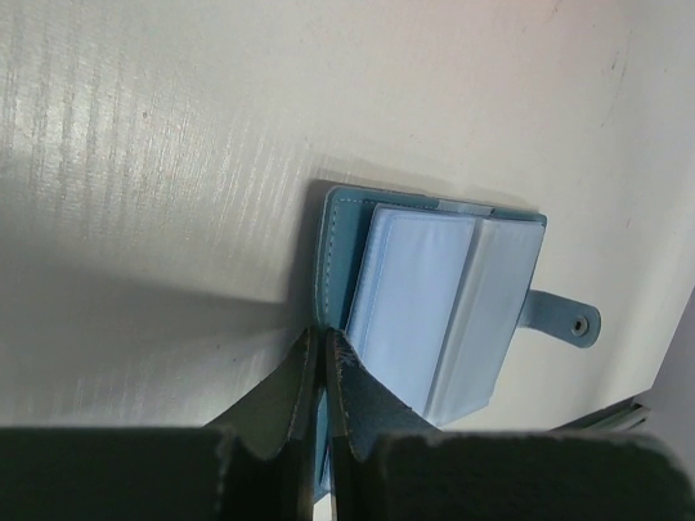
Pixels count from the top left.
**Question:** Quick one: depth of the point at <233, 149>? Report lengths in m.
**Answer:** 0.124 m

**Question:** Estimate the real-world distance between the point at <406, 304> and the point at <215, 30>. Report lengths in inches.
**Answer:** 4.1 in

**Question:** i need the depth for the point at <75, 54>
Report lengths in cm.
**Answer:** 9.4 cm

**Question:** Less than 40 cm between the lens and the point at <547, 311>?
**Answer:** yes

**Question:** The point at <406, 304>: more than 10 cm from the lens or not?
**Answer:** yes

